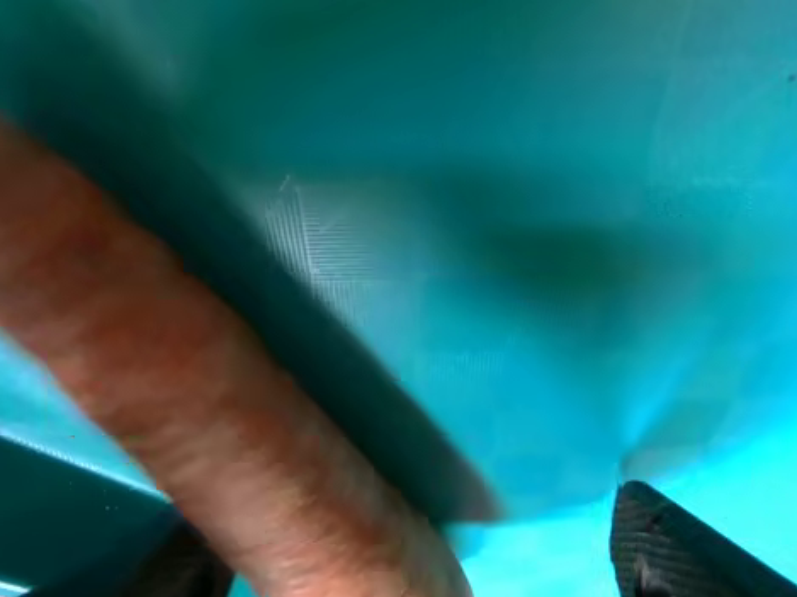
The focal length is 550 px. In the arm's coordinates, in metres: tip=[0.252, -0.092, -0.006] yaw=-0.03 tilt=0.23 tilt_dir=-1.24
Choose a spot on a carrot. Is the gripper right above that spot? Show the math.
Carrot: pixel (75, 281)
Going straight down, the gripper lands at: (424, 503)
Offset right in the image: about -0.037 m
Offset up in the image: about 0.053 m
Image right, in the arm's axes = (cos(yaw), sin(yaw)) = (cos(-0.03), sin(-0.03)) = (1.000, -0.030)
Image up, in the arm's axes = (-sin(yaw), cos(yaw)) = (0.030, 1.000)
Move = offset right * image right + offset up * image up = -0.037 * (1.000, -0.030) + 0.053 * (0.030, 1.000) = (-0.035, 0.054) m
Target = tip + move = (0.252, -0.092) + (-0.035, 0.054) = (0.217, -0.038) m
Length of the move = sqrt((-0.035)^2 + 0.054^2) = 0.064 m
Lined up (within 0.02 m)? 0.064 >= 0.02, so no
